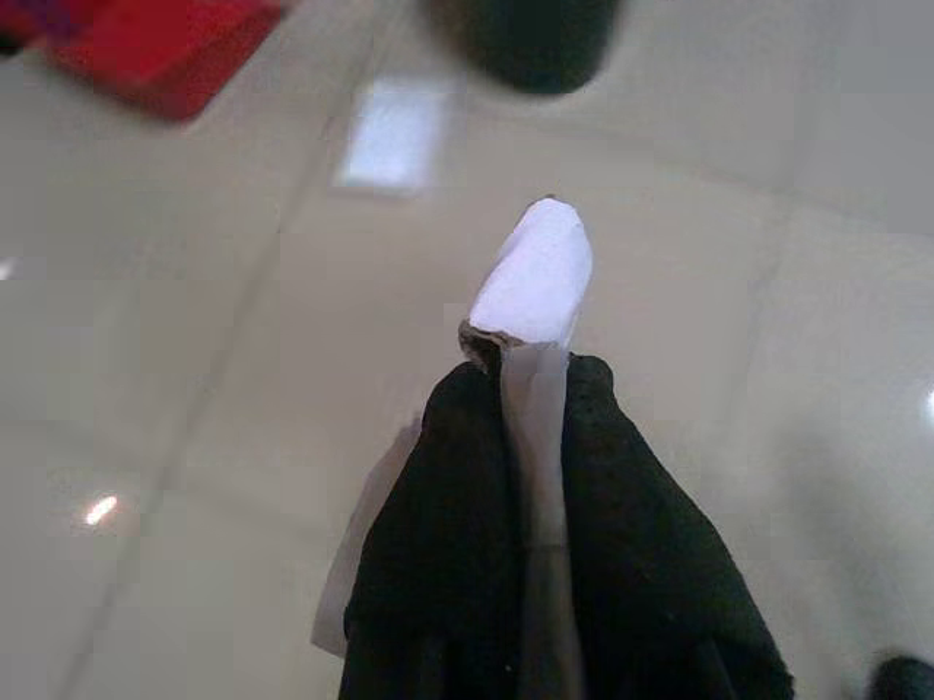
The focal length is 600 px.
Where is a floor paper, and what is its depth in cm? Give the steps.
Pixel: (393, 134)
Edge pixels: (352, 124), (439, 148)
Span in the image = √((439 - 352)² + (148 - 124)²) = 90 px
Physical span ≈ 11.9 cm
Distance from the camera = focal length · physical span / span in the image = 600 · 11.9 / 90 = 79.3 cm
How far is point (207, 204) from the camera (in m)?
0.769
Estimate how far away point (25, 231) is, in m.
0.784
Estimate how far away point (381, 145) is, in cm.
76.2
